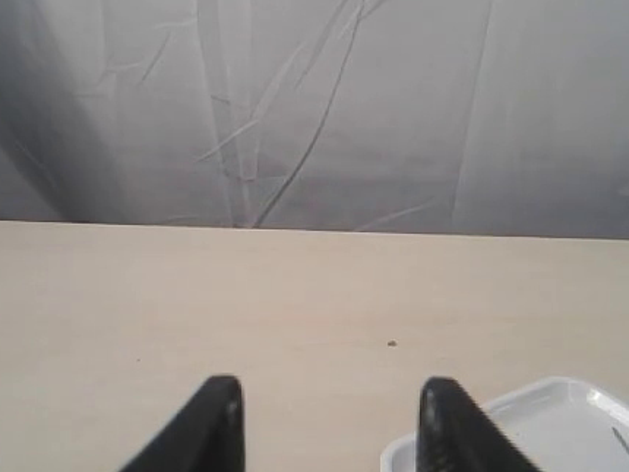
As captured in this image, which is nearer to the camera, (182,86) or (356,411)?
(356,411)

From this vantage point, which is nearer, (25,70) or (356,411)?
(356,411)

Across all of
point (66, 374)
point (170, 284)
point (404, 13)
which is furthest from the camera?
point (404, 13)

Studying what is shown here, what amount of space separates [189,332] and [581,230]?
0.481m

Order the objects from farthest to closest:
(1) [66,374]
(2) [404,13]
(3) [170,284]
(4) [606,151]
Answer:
1. (4) [606,151]
2. (2) [404,13]
3. (3) [170,284]
4. (1) [66,374]

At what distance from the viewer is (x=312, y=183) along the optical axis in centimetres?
70.3

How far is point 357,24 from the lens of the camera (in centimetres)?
63.0

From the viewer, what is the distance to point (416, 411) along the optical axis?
0.456 m

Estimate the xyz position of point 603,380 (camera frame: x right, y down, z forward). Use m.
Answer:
(0.205, 0.103, 0.511)

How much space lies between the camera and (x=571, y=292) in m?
0.627

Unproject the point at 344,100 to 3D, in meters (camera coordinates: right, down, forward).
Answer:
(0.028, -0.126, 0.664)

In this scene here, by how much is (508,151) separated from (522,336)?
23.7 cm

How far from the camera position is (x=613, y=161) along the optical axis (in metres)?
0.747

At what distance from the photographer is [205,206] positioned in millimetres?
703

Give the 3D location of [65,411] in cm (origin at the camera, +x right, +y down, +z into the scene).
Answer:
(-14.2, 10.0, 41.7)

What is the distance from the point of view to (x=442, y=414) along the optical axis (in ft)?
0.337

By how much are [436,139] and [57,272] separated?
0.367 m

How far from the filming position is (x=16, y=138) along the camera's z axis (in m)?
0.670

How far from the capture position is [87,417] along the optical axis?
0.414 metres

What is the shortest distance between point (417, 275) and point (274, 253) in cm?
12.6

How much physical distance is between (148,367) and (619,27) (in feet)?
1.716

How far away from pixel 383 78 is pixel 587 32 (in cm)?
19.5
